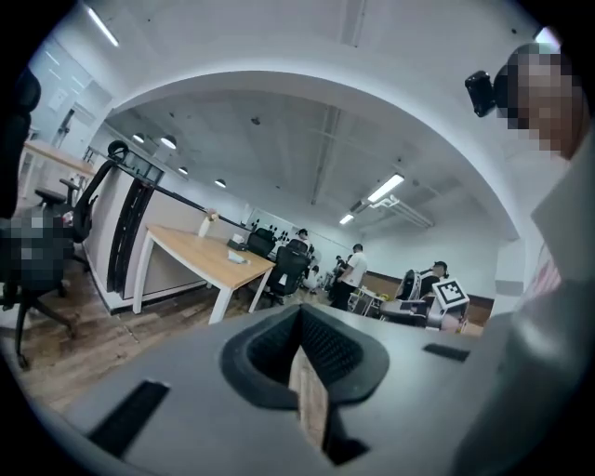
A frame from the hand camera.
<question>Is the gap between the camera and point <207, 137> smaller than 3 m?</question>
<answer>No</answer>
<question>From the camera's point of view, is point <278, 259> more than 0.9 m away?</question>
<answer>Yes</answer>
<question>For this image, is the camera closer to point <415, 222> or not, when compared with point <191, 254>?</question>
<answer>No</answer>
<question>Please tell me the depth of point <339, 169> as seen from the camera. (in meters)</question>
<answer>3.55 m</answer>
